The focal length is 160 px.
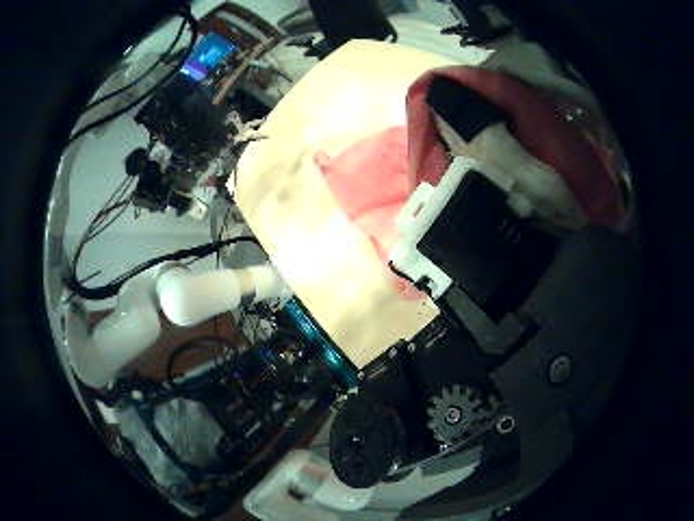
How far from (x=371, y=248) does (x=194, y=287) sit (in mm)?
343

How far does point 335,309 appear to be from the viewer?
0.353 m

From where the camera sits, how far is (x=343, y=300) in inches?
13.51

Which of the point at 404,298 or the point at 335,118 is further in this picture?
the point at 335,118

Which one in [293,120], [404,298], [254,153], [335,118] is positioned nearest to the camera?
[404,298]

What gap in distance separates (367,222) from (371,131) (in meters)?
0.204

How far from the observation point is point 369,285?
0.318 m

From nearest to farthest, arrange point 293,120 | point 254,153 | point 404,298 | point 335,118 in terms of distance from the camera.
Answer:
point 404,298 → point 335,118 → point 293,120 → point 254,153

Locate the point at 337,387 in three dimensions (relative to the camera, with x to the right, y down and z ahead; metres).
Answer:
(-0.014, 0.401, 0.416)

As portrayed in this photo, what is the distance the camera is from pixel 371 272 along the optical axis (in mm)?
315

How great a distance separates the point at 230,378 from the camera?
0.220m

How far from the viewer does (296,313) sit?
0.463 meters

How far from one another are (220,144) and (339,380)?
615 mm

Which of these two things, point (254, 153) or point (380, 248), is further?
point (254, 153)

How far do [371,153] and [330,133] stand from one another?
13.9 centimetres

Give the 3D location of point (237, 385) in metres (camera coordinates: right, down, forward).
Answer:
(-0.192, 0.237, 0.216)

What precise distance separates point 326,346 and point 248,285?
0.264 meters

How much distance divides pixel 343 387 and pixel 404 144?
2.049 ft

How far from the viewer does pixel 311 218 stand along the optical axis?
0.368 metres

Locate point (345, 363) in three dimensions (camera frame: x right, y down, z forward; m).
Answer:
(0.011, 0.292, 0.397)

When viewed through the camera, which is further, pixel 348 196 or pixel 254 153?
pixel 254 153

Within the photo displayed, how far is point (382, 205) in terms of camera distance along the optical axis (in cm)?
28.2

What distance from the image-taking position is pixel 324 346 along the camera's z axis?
0.424 m
